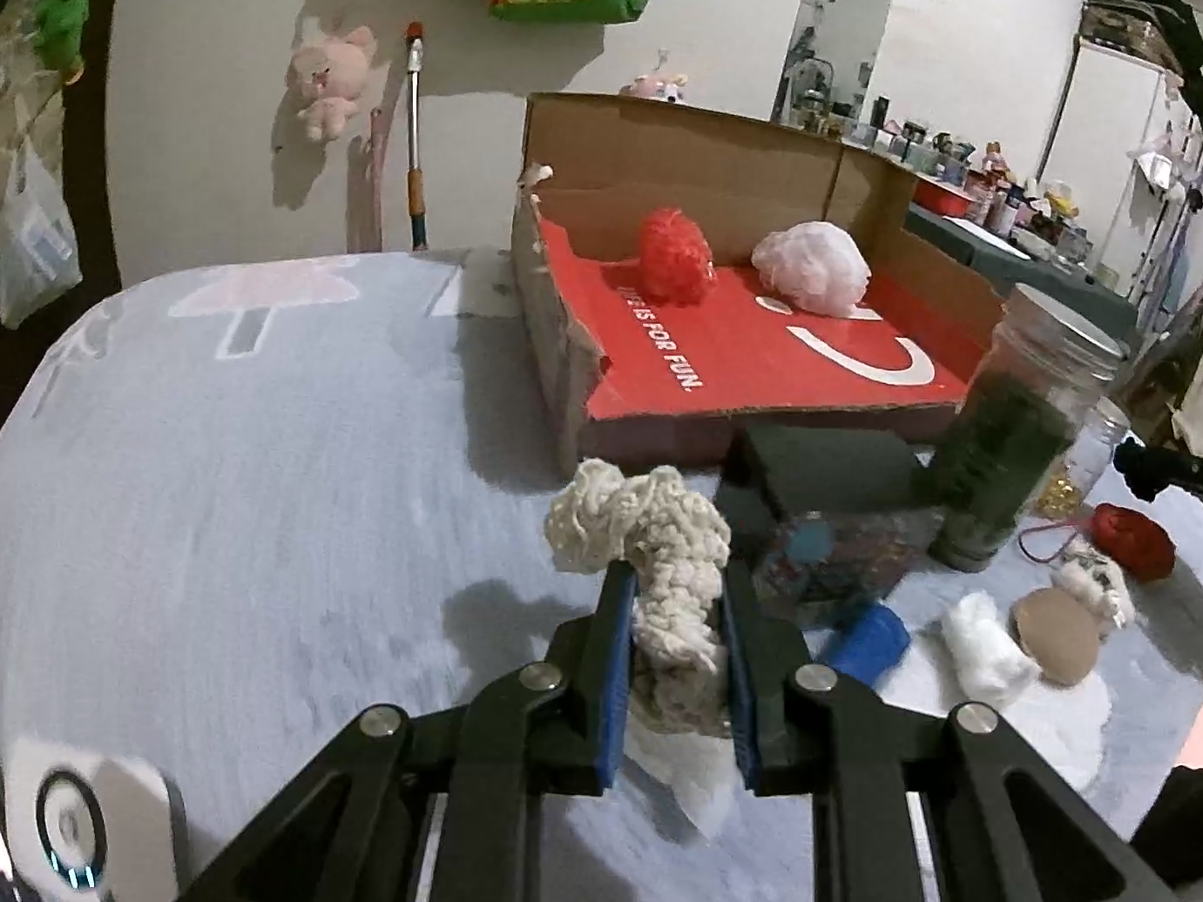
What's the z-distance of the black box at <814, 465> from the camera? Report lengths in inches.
6.2 inches.

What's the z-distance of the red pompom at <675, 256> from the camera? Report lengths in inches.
13.7 inches.

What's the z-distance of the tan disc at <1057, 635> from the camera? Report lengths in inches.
7.3 inches.

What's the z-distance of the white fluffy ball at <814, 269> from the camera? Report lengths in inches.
15.5 inches.

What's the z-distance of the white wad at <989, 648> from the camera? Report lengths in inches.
6.6 inches.

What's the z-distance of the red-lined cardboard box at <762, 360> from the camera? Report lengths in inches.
12.9 inches.

